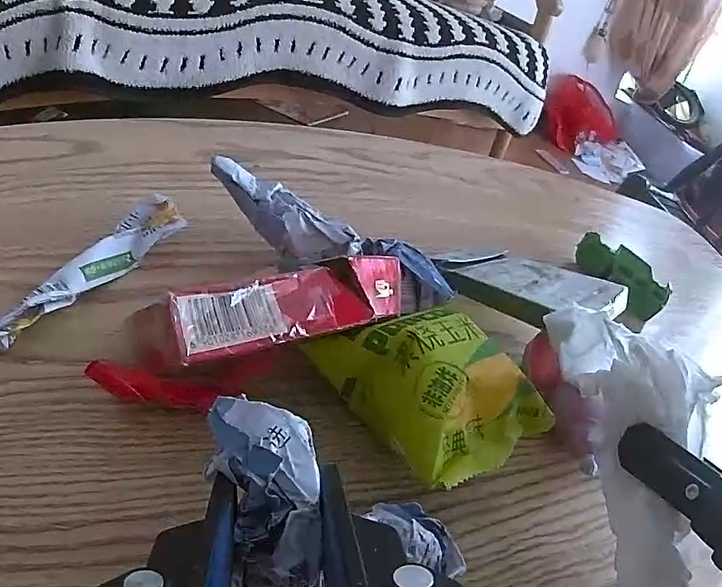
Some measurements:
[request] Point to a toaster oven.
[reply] I don't see the toaster oven anywhere in the frame.
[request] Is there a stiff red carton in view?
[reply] Yep
